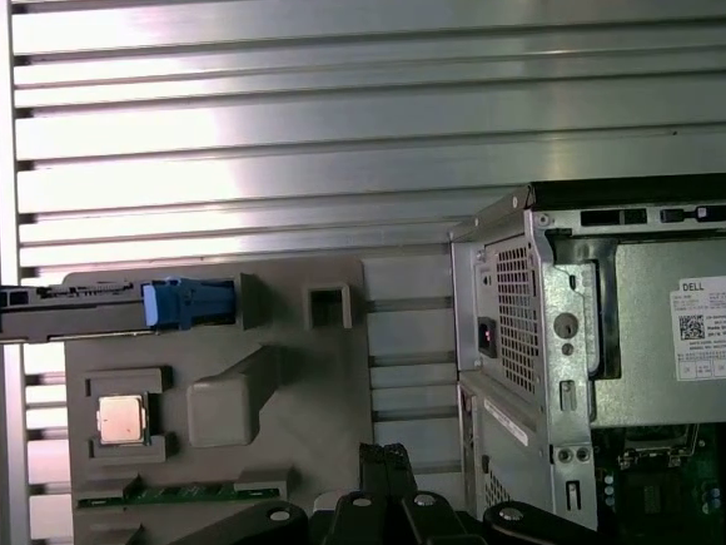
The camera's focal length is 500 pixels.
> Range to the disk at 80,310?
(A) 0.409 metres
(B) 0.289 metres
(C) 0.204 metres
C
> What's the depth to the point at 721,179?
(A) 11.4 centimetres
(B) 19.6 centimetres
B
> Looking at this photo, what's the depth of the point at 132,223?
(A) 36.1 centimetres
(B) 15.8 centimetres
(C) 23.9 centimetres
A
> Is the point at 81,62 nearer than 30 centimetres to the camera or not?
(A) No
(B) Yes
A
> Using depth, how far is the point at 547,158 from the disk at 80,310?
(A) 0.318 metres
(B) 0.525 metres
A
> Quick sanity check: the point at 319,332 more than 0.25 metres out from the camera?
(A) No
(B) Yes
B
